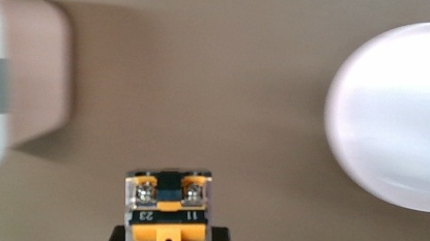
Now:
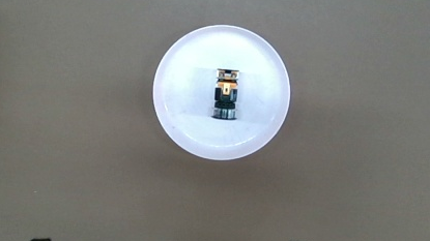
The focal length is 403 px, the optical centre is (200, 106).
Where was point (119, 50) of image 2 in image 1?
[289, 55]
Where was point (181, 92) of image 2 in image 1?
[369, 112]
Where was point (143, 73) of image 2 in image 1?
[318, 85]
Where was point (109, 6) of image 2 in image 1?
[278, 1]
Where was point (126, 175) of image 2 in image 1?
[290, 209]
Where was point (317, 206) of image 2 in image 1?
out of view
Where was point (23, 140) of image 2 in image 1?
[177, 153]
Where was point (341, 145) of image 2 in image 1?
out of view
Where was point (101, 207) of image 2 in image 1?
out of view
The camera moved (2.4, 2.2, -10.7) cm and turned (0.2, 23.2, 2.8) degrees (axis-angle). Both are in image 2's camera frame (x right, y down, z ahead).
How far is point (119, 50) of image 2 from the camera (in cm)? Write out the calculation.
Same point in image 1: (289, 55)
Lens distortion: small
Without the rotation = (289, 55) rotated by (-0.2, -23.2, -2.8) degrees = (121, 56)
Disparity in y = 56 - 50 = 6 px, too small to triangulate
Depth by eye ~ 56.1 cm
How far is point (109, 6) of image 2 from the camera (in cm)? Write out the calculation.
Same point in image 1: (278, 1)
Lens distortion: small
Without the rotation = (278, 1) rotated by (-0.2, -23.2, -2.8) degrees = (107, 2)
Disparity in y = 2 - 6 = -4 px, too small to triangulate
Depth by eye ~ 55.1 cm
